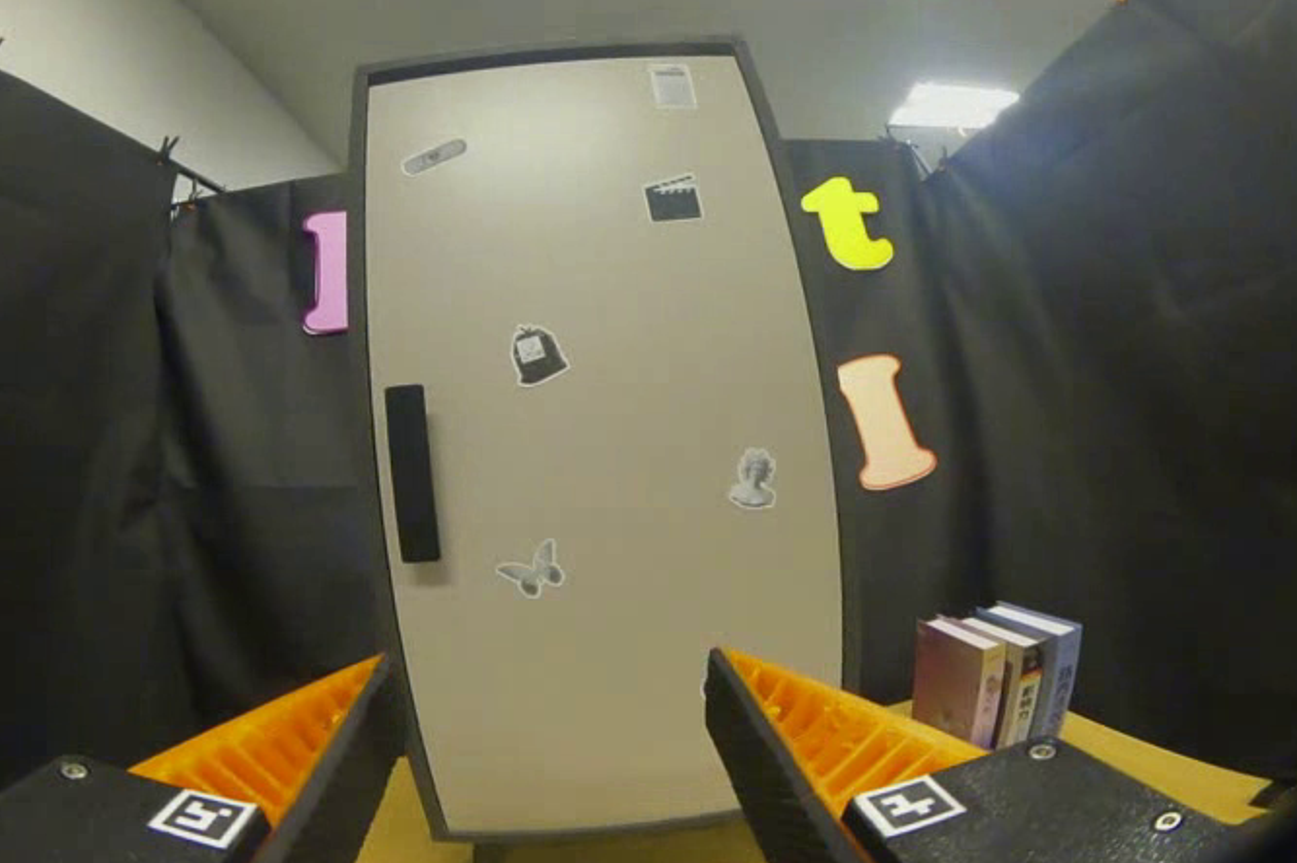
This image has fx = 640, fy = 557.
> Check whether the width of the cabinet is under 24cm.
no
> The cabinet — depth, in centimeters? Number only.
47.5
